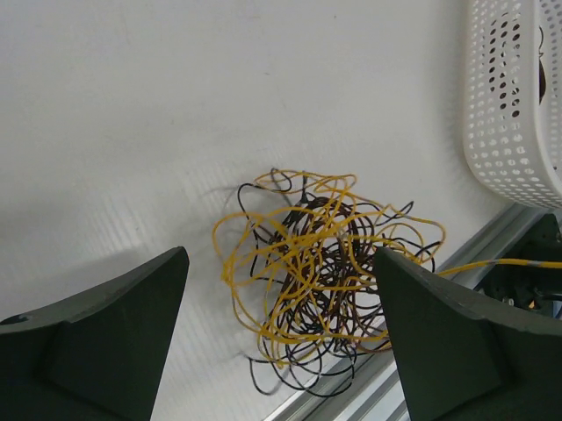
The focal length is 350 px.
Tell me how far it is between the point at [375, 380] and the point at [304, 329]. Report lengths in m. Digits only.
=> 0.11
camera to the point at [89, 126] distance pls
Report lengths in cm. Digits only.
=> 20
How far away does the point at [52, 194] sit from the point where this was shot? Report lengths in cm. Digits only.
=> 19
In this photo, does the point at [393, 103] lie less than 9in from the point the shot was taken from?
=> No
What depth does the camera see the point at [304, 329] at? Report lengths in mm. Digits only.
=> 242
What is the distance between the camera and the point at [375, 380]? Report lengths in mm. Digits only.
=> 300
